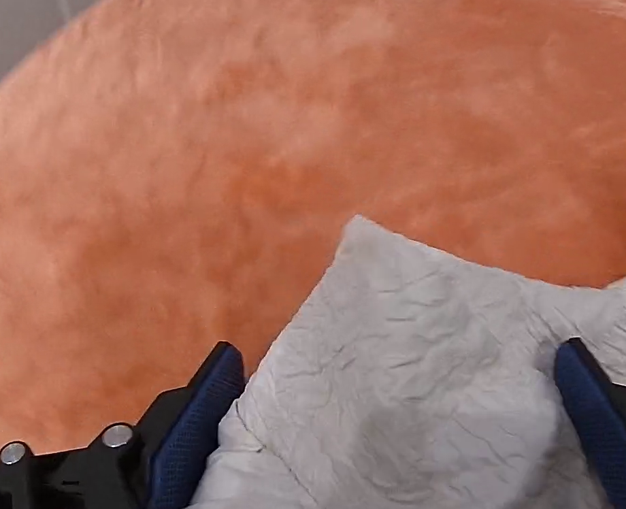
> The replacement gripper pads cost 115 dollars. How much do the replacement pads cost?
115 dollars
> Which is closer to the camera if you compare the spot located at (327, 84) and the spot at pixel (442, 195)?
Of the spot located at (327, 84) and the spot at pixel (442, 195), the camera is closer to the spot at pixel (442, 195).
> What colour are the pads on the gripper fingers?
Dark blue
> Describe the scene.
A gripper with two padded fingers is at the bottom of the view, around a wrinkled white piece of material. Behind it is a broad, mottled orange-brown surface with a curved edge. A bit of grey shows in the top left corner.
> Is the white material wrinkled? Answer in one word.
Yes
